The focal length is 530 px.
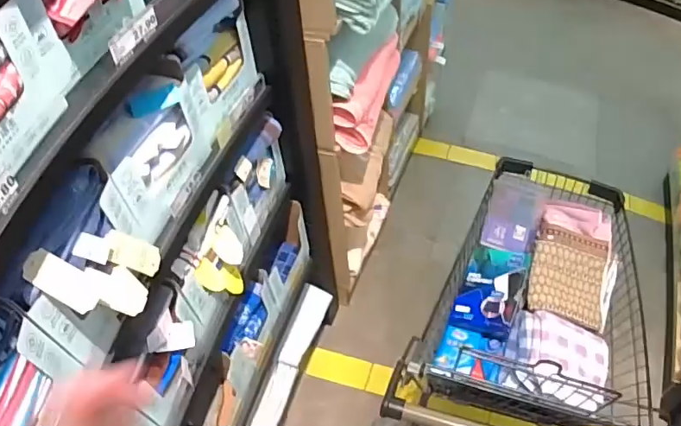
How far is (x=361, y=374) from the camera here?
1.63 meters

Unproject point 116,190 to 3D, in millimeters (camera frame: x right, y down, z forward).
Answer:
(-289, -42, 651)

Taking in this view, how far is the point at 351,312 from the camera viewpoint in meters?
1.77

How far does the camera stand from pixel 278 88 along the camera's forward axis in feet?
3.34

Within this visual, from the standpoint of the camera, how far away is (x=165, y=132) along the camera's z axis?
29.12 inches

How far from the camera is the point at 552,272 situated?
42.17 inches

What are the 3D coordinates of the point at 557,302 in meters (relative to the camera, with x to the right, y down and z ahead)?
(0.459, 0.176, 1.049)

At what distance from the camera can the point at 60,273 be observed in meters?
0.55

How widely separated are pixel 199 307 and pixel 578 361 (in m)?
0.76

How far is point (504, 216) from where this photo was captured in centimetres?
119.7

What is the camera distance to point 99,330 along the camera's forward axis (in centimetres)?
63.6

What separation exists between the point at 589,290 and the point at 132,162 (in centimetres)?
93.4

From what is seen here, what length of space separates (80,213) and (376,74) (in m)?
0.84

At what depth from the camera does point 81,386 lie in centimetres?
61.9

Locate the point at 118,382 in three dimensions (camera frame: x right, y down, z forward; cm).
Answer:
(-32.6, 22.7, 69.2)
